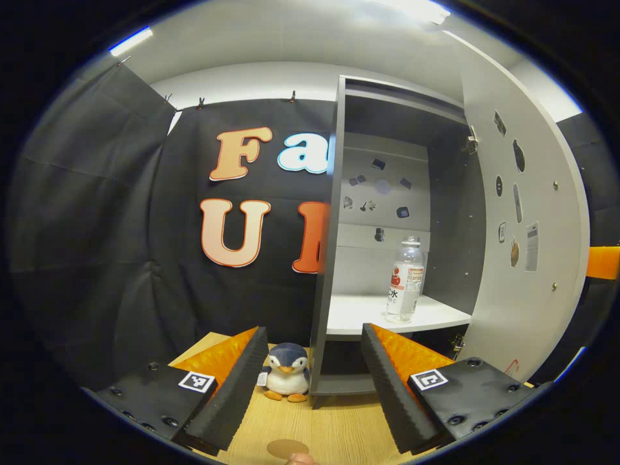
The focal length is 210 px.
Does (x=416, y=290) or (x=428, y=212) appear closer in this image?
(x=416, y=290)

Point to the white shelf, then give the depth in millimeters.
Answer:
(364,313), 448 millimeters

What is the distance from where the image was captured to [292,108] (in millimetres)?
779

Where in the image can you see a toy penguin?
(288, 371)

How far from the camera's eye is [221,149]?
773 mm

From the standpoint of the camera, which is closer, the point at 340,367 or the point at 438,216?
the point at 340,367

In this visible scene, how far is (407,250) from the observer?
38.5 cm

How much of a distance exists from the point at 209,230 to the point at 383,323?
0.707 meters

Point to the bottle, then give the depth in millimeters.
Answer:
(405, 279), 367 millimeters

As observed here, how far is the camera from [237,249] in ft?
2.491

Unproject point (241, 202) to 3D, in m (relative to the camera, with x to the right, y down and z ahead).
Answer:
(-0.263, -0.132, 0.758)

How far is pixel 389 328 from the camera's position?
0.354 meters

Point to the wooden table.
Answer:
(345, 426)

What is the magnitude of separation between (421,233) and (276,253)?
531 mm

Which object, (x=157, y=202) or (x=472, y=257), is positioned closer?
(x=472, y=257)

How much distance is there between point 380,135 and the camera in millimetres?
644

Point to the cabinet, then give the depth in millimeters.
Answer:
(327,272), 329 millimeters

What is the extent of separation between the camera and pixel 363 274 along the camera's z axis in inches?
25.38

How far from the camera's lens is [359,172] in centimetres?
66.7

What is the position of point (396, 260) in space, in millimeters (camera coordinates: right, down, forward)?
(180, 66, 396)

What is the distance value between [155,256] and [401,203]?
107.1cm

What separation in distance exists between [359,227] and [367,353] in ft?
1.832

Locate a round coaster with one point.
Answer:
(286, 447)
